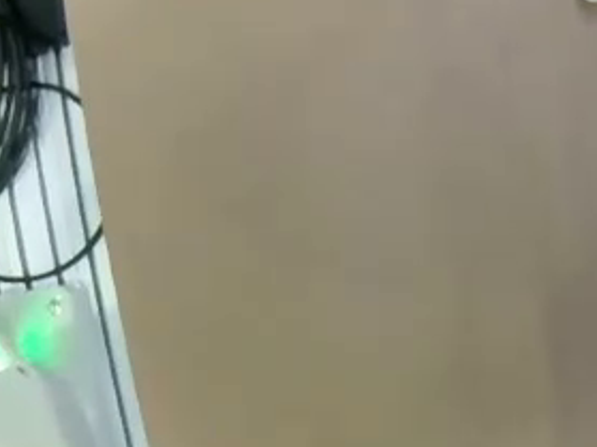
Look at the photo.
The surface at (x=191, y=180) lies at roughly 367 mm from the camera.
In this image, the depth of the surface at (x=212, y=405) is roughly 377 mm.
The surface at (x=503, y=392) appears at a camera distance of 339 mm.
